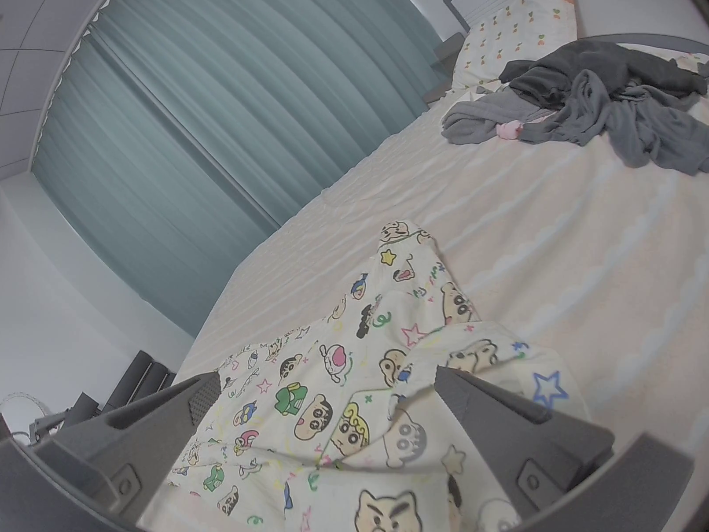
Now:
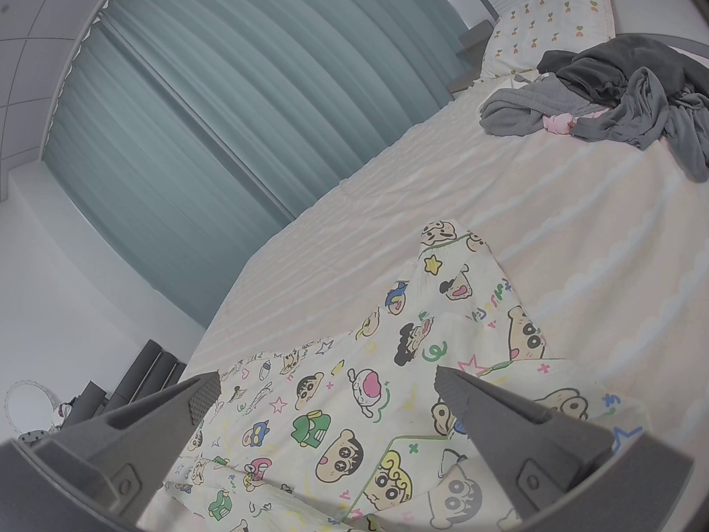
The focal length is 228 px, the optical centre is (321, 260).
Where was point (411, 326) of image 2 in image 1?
[369, 306]
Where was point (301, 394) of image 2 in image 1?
[284, 374]
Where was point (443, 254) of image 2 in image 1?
[397, 248]
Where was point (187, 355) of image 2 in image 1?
[178, 362]
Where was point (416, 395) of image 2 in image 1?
[367, 355]
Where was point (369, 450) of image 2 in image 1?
[337, 408]
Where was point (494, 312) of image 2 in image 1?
[431, 289]
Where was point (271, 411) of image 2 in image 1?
[258, 392]
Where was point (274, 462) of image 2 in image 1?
[260, 432]
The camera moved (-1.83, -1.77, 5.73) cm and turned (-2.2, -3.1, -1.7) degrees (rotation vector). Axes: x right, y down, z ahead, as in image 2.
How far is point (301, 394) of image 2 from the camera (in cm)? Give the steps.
Match in image 1: (284, 374)
Lens distortion: too large to triangulate
Depth: about 26.7 cm
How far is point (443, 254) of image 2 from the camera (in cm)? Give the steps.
Match in image 1: (397, 248)
Lens distortion: too large to triangulate
Depth: about 24.5 cm
